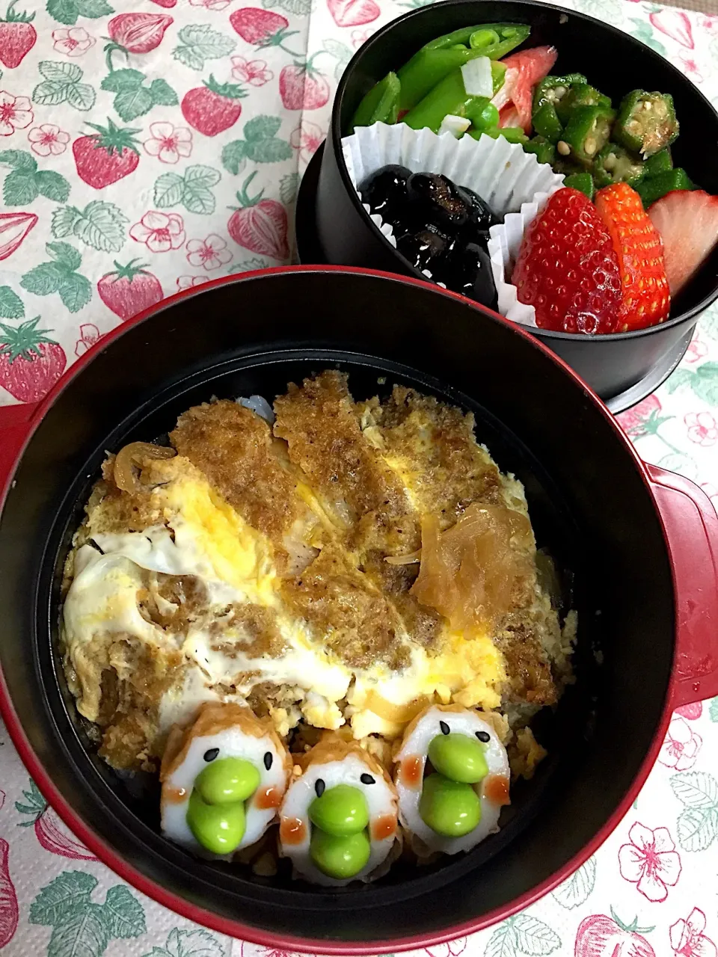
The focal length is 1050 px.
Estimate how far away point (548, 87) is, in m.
0.291
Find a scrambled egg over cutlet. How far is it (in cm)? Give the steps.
Pixel: (303, 574)
Endpoints: (65, 594), (532, 555)
Apparent size = sqrt((532 - 65)**2 + (594 - 555)**2) = 469 px
True size ~ 9.9 cm
Distance = focal length * true size / apparent size = 1050 * 9.9 / 469 = 22.2 cm
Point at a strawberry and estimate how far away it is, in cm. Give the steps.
Pixel: (636, 257)
Endpoints: (618, 183), (651, 324)
Apparent size = sqrt((651 - 618)**2 + (324 - 183)**2) = 145 px
True size ~ 3.7 cm
Distance = focal length * true size / apparent size = 1050 * 3.7 / 145 = 26.8 cm
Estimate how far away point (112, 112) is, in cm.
28.5
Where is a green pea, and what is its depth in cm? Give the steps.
Pixel: (449, 806)
Endpoints: (424, 785), (474, 827)
Apparent size = sqrt((474 - 424)**2 + (827 - 785)**2) = 65 px
True size ~ 1.2 cm
Distance = focal length * true size / apparent size = 1050 * 1.2 / 65 = 19.4 cm
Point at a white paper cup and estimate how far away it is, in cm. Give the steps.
Pixel: (474, 173)
Endpoints: (361, 126), (527, 226)
Apparent size = sqrt((527 - 361)**2 + (226 - 126)**2) = 194 px
True size ~ 5.1 cm
Distance = focal length * true size / apparent size = 1050 * 5.1 / 194 = 27.6 cm
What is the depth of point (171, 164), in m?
0.284
